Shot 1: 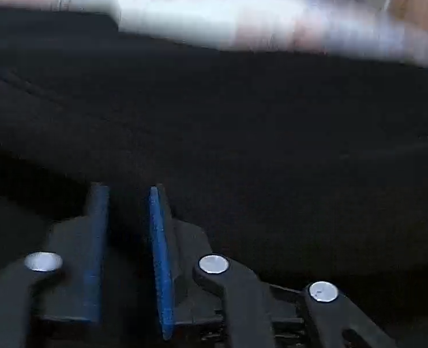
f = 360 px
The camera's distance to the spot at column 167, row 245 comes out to 0.09 meters.
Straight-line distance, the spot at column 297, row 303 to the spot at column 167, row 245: 0.04 meters.
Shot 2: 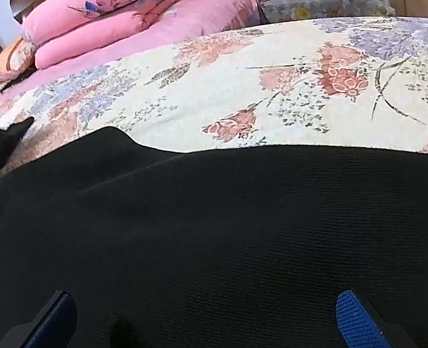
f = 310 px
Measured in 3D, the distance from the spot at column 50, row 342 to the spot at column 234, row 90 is 0.25 meters.
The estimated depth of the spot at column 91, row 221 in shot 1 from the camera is 0.10 meters.
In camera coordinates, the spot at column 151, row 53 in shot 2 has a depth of 0.46 meters.
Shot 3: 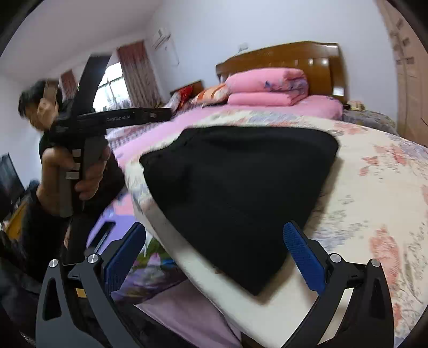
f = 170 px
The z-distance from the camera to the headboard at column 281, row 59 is 1.31 meters.
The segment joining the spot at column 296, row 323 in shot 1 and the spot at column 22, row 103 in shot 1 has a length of 0.16 meters.
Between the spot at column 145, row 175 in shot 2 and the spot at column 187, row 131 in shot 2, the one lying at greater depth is the spot at column 187, row 131 in shot 2.
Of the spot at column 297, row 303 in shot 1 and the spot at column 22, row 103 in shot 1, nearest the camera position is the spot at column 297, row 303 in shot 1.
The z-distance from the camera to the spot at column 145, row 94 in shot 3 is 3.19 meters.
